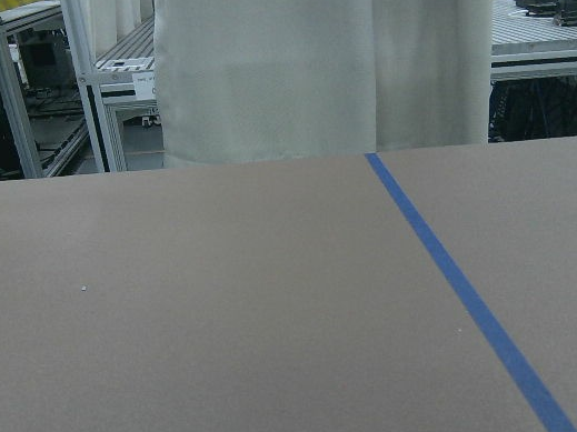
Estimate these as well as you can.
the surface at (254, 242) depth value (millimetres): 324
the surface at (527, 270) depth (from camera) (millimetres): 281
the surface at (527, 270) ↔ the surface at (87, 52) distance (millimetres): 895
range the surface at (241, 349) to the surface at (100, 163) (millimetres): 882
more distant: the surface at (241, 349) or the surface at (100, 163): surface at (100, 163)
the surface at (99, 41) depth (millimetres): 1114
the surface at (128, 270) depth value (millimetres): 302
